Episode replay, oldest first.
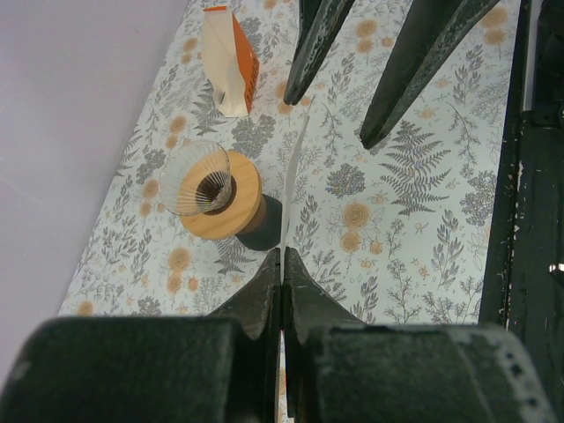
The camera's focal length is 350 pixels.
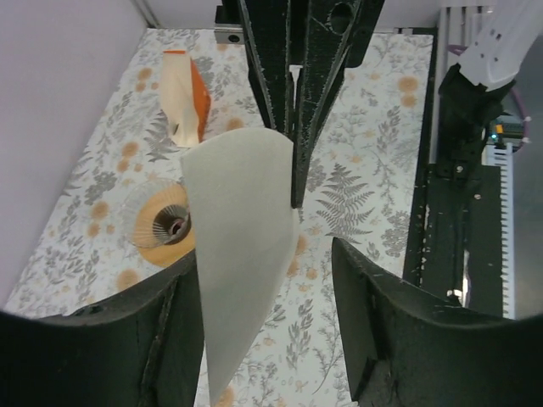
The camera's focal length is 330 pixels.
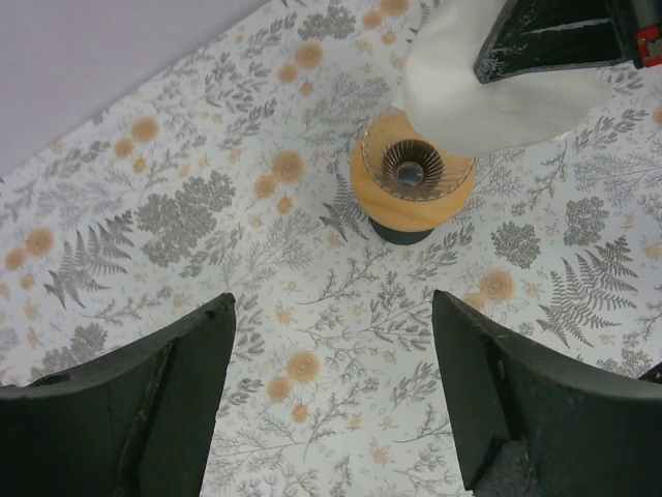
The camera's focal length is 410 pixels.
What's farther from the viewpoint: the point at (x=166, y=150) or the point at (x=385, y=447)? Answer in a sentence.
That's the point at (x=166, y=150).
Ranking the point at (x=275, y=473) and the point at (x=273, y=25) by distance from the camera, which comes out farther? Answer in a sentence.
I think the point at (x=273, y=25).
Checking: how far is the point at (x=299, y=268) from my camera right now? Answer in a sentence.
I'd estimate 52.8 cm.
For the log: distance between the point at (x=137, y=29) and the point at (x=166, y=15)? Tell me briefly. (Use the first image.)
Roughly 10.5 cm.
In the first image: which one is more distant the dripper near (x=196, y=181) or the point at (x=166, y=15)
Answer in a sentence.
It's the point at (x=166, y=15).
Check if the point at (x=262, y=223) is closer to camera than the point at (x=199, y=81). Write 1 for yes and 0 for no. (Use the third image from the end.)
1
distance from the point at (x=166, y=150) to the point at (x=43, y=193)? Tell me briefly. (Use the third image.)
Just about 18.8 cm.
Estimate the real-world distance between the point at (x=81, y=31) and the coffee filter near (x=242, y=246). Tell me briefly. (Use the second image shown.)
Estimated: 82.3 cm.
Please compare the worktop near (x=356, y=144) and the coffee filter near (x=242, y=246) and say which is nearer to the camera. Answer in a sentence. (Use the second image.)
The coffee filter is nearer the lens.
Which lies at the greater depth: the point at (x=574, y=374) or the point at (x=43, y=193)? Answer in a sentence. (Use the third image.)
The more distant is the point at (x=43, y=193).
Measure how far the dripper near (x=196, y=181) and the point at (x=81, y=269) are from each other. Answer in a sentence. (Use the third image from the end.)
That's roughly 39.9 cm.
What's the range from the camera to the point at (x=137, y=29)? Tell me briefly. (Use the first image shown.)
Looks like 74.9 cm.
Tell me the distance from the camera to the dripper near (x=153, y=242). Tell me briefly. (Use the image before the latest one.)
Maybe 46.1 cm.
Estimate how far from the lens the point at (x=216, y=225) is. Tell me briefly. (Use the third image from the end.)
42.6 cm from the camera.
